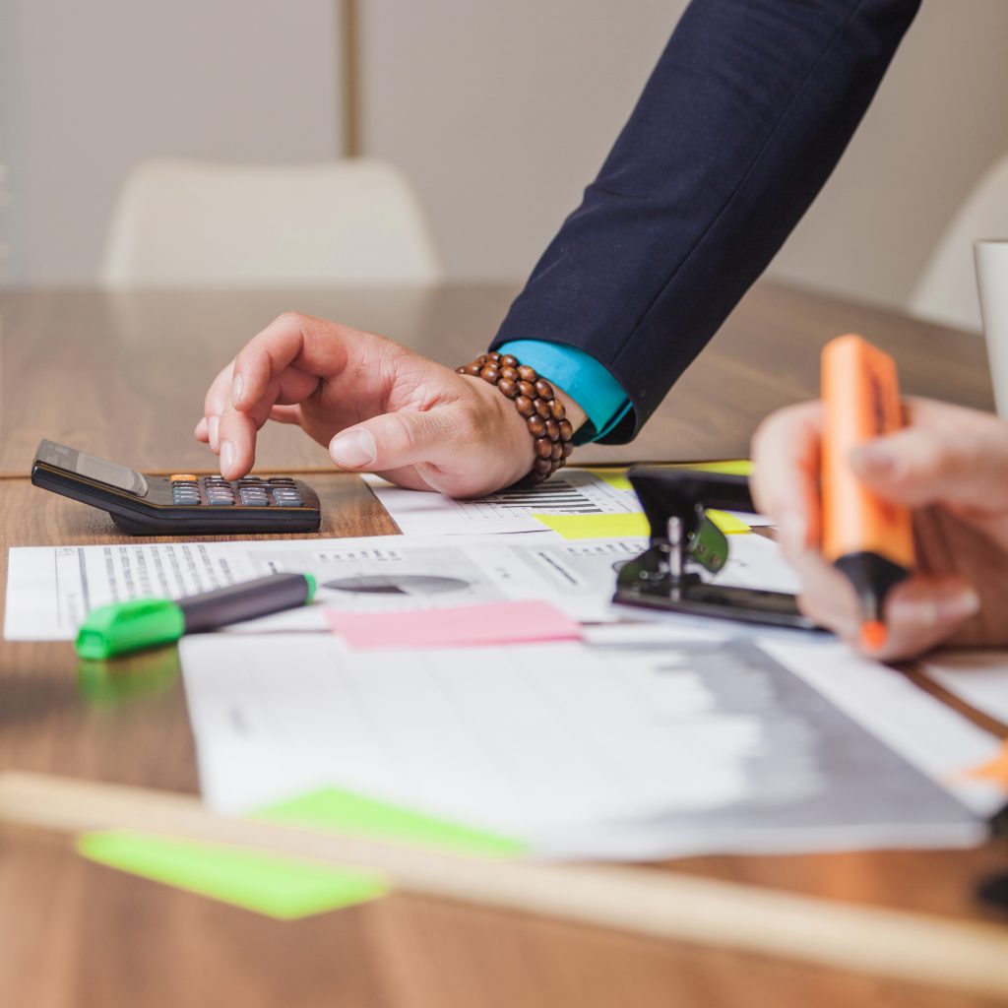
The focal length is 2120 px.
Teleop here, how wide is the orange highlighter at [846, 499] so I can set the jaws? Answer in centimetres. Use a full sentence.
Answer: The orange highlighter at [846, 499] is approximately 3.1 centimeters in width.
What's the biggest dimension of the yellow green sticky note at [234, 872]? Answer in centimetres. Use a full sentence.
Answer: The span of the yellow green sticky note at [234, 872] along its longest direction is 9.4 centimeters.
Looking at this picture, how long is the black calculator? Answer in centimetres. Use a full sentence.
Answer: The true length of the black calculator, not its pixel size, is 14.2 centimeters.
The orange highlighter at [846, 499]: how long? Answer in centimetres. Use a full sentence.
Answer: The maximum extent of the orange highlighter at [846, 499] is roughly 10.9 centimeters.
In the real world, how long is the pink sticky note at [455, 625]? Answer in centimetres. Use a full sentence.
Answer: From one end to the other, the pink sticky note at [455, 625] is roughly 9.8 centimeters.
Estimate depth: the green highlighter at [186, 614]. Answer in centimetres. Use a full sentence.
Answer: The picture puts the green highlighter at [186, 614] at a depth of 83.5 centimeters.
